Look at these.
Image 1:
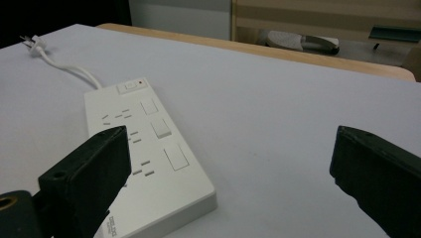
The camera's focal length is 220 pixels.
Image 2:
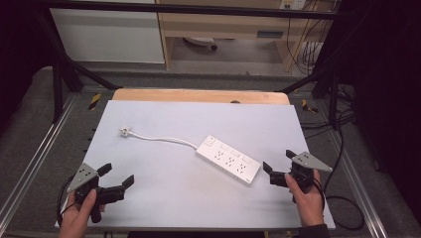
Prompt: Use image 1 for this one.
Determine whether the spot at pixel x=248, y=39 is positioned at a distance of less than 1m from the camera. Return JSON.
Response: {"estimate": false}

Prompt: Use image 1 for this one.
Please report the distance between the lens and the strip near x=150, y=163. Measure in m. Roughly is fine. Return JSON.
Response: {"estimate_m": 0.19}

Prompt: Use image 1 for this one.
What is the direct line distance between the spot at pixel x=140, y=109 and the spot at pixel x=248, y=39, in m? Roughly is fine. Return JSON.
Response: {"estimate_m": 1.67}

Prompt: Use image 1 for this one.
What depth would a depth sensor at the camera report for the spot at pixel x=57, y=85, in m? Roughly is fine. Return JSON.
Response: {"estimate_m": 0.35}

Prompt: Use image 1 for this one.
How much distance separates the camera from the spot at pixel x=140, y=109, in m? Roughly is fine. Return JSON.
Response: {"estimate_m": 0.25}

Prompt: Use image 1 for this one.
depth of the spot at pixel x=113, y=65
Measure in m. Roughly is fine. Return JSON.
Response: {"estimate_m": 0.40}

